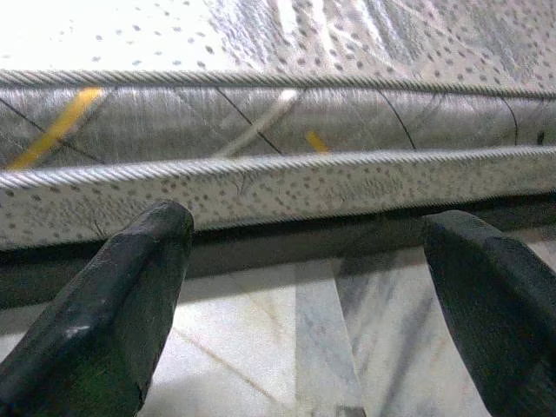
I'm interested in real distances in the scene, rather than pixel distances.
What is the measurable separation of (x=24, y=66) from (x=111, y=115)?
57 mm

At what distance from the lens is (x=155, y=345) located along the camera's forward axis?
7.5 centimetres

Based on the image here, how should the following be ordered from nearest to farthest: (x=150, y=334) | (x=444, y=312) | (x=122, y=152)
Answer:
1. (x=150, y=334)
2. (x=444, y=312)
3. (x=122, y=152)

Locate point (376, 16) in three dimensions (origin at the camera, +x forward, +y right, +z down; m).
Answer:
(0.355, 0.099, -0.188)

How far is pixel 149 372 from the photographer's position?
0.245 ft

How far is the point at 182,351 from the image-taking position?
554mm

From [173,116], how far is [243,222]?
0.627 feet

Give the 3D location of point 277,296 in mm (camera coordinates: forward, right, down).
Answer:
(636, 0, 165)

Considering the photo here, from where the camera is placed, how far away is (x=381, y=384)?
619mm

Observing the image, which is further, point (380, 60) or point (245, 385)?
point (245, 385)

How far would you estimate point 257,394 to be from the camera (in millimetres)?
558

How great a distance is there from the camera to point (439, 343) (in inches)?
26.74

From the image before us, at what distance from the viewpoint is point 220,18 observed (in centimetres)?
29.6

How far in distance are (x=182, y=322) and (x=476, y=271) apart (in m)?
0.56

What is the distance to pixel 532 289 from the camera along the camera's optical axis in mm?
61

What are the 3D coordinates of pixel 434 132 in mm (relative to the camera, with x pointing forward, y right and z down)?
(347, 154, -71)

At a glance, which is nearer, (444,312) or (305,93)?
(444,312)

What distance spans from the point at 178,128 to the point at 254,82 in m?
0.07

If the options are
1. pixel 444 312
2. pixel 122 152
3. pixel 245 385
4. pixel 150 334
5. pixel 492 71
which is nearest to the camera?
pixel 150 334

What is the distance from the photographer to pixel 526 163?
0.45m

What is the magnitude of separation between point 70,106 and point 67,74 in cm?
2.1

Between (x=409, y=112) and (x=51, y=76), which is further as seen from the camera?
(x=409, y=112)

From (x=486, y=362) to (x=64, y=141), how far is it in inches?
10.54
